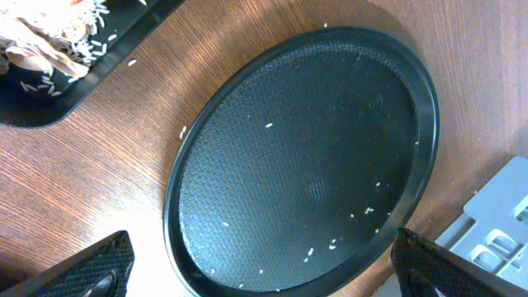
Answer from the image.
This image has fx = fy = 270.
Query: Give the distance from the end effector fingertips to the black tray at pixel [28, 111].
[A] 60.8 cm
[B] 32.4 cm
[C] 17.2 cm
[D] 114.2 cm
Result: C
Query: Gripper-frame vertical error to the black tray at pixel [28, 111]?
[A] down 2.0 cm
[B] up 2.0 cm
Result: B
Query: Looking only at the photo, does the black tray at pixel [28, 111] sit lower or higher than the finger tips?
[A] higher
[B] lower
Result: A
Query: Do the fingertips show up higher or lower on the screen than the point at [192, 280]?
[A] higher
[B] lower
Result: A
